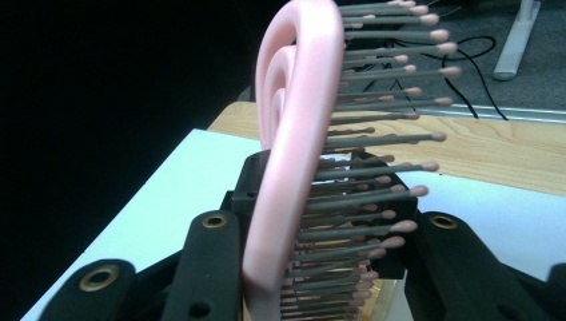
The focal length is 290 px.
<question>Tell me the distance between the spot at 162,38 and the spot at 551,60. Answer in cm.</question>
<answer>about 143.6 cm</answer>
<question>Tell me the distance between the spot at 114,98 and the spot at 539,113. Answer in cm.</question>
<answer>about 140.3 cm</answer>
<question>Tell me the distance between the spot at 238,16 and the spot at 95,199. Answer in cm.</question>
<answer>about 87.9 cm</answer>
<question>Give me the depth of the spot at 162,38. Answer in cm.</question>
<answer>about 104.8 cm</answer>
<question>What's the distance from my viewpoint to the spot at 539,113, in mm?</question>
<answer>about 943 mm</answer>
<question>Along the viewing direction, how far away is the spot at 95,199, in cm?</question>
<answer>about 97.2 cm</answer>
